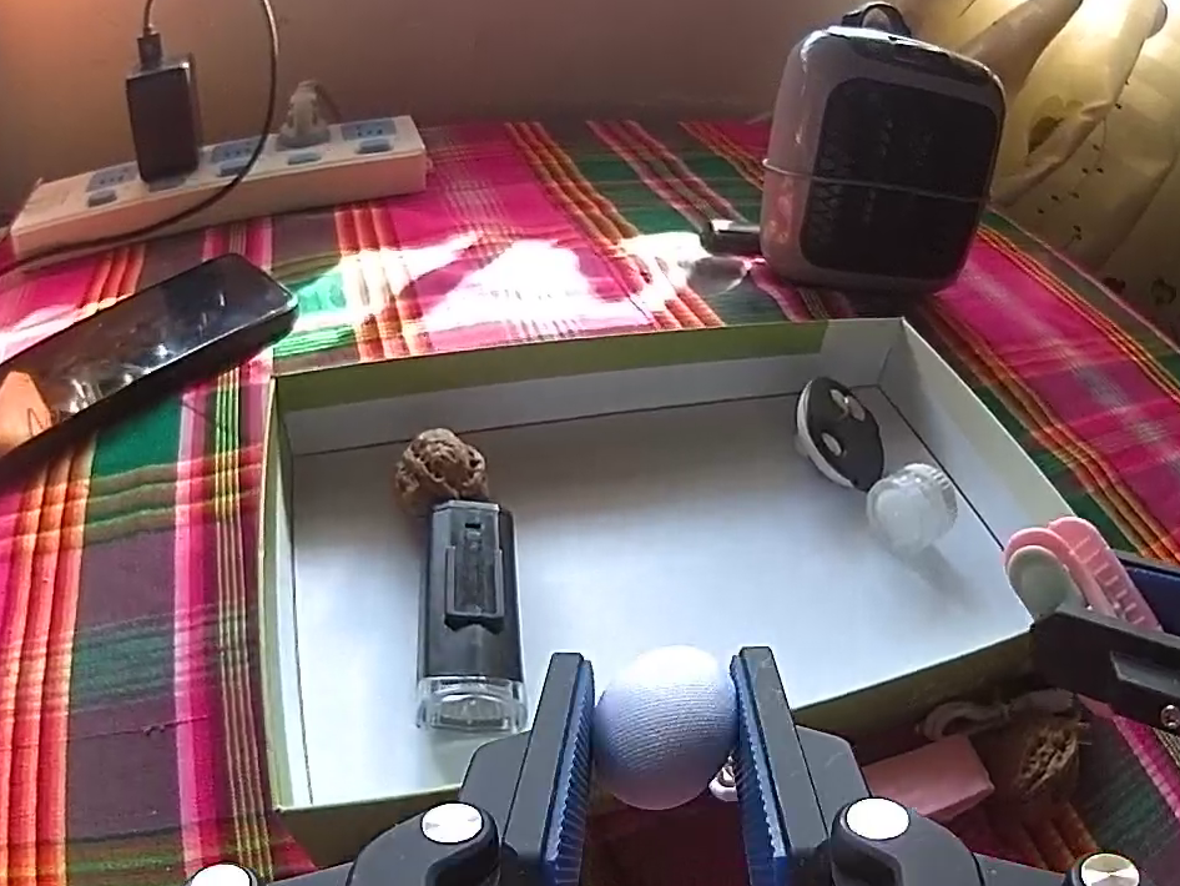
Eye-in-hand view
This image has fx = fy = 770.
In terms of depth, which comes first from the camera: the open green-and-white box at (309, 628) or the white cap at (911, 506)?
open green-and-white box
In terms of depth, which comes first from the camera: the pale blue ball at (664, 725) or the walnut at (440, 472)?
pale blue ball
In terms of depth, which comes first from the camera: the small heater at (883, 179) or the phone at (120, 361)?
phone
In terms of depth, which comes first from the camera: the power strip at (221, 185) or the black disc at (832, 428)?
black disc
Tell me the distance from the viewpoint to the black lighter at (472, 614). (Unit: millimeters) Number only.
184
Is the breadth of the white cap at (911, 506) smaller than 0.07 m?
yes
